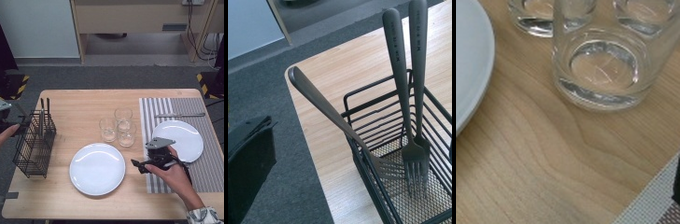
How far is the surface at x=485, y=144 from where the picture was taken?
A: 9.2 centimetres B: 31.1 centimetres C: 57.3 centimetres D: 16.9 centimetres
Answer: D
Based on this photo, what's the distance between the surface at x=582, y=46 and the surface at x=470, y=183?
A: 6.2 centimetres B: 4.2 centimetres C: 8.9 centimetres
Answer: C
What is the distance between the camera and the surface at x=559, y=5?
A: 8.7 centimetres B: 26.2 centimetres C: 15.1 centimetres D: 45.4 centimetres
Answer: C
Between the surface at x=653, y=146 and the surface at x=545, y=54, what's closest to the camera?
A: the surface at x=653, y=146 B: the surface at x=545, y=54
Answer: A
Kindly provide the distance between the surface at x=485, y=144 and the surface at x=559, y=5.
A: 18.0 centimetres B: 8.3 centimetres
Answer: B
